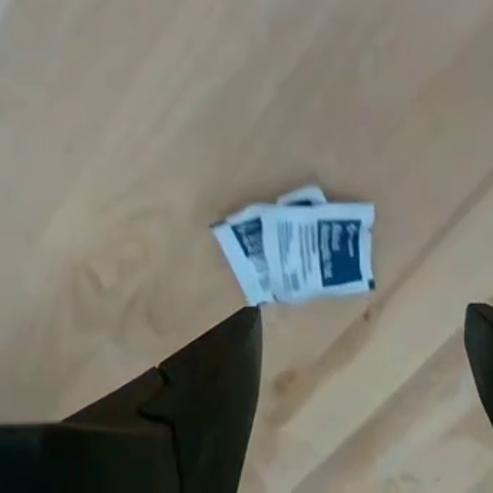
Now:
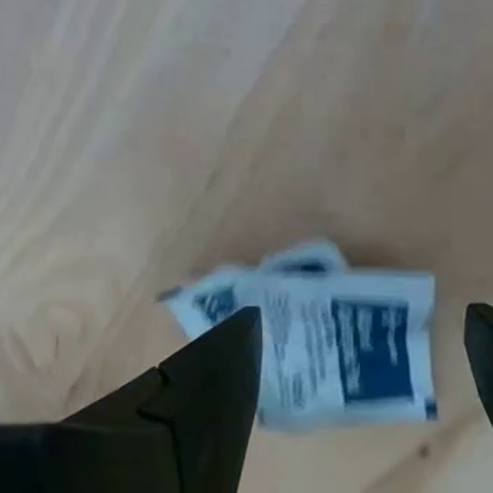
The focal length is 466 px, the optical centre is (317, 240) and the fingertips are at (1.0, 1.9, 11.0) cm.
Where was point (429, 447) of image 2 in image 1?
[369, 313]
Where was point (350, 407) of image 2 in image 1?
[325, 288]
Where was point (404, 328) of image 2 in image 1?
[358, 235]
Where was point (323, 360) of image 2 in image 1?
[310, 259]
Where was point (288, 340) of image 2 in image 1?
[289, 250]
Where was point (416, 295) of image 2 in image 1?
[365, 215]
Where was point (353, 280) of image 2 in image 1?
[329, 208]
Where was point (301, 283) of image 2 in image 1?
[299, 212]
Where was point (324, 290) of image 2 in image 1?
[313, 216]
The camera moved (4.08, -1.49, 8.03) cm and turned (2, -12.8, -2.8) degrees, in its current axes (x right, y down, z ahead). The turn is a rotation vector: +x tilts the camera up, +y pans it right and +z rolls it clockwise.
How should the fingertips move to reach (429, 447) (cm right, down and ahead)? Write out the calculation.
In image 1: (369, 313)
Lens distortion: small
Corrected for the turn = (369, 313) rotated by (-2, 12.8, 2.8) degrees = (475, 339)
Parallax in y = 339 − 447 = -108 px
Pixels from centre = 339 − 240 = 99 px
Depth = (focal length × move down − pixels from centre × move ahead) / parallax = (466 × (-1.49) − 99 × 8.03) / (-108) = (-694.34 − 794.97) / (-108) = -1489.31 / (-108) = 13.8 cm
Right of the camera = (x − centre x) × depth / focal length = (429 − 317) × 13.8 / 466 = 3.3 cm
Down from the camera = (y − centre y) × depth / focal length = (447 − 240) × 13.8 / 466 = 6.1 cm
From the fingertips = (right, down, depth) − fingertips = (3.3, 6.1, 13.8) − (1.0, 1.9, 11.0) = (2.3, 4.2, 2.8) cm
Between the fingers? no
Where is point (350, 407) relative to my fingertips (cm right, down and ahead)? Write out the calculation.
In image 1: (325, 288)
Lens distortion: small
Corrected for the turn = (325, 288) rotated by (-2, 12.8, 2.8) degrees = (429, 309)
Parallax in y = 309 − 407 = -98 px
Pixels from centre = 309 − 240 = 69 px
Depth = (focal length × move down − pixels from centre × move ahead) / parallax = (466 × (-1.49) − 69 × 8.03) / (-98) = (-694.34 − 554.07) / (-98) = -1248.41 / (-98) = 12.7 cm
Right of the camera = (x − centre x) × depth / focal length = (350 − 317) × 12.7 / 466 = 0.9 cm
Down from the camera = (y − centre y) × depth / focal length = (407 − 240) × 12.7 / 466 = 4.6 cm
From the fingertips = (right, down, depth) − fingertips = (0.9, 4.6, 12.7) − (1.0, 1.9, 11.0) = (-0.1, 2.7, 1.7) cm
Between the fingers? no
